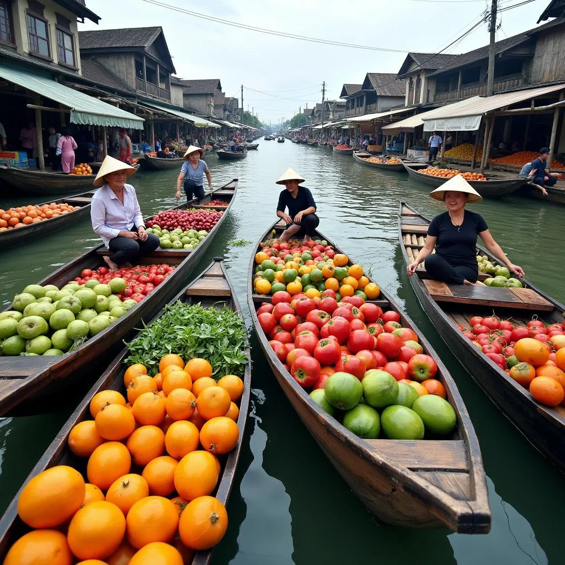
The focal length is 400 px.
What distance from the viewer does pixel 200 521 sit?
1671 millimetres

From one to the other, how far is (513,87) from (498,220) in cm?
1374

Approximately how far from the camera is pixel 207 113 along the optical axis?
45.3 metres

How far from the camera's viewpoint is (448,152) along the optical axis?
68.8 ft

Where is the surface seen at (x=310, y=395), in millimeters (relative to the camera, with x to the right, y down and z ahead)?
(171, 680, 2424)

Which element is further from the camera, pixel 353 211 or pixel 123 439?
pixel 353 211

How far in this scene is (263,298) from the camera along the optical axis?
398cm

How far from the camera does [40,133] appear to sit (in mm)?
11836

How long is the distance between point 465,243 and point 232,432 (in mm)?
3607

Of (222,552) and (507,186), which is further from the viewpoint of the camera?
(507,186)

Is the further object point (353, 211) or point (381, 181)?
point (381, 181)

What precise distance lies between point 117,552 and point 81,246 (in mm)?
6977

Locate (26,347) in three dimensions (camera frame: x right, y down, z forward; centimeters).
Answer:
(-187, 47, 294)

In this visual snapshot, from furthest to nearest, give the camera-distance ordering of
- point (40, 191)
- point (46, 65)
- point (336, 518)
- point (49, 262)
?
point (46, 65), point (40, 191), point (49, 262), point (336, 518)

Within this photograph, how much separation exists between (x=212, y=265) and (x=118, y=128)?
1723cm

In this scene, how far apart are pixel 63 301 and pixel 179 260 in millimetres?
2439

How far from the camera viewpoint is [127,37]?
24.1 m

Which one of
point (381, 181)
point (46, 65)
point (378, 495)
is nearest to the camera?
point (378, 495)

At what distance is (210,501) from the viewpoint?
174 cm

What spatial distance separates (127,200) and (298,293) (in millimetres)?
2828

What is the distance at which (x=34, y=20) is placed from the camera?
14.1 meters

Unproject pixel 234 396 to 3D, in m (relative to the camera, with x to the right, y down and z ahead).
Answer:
(-0.31, 0.72, 2.55)

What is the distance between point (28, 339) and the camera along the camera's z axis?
2.97 meters
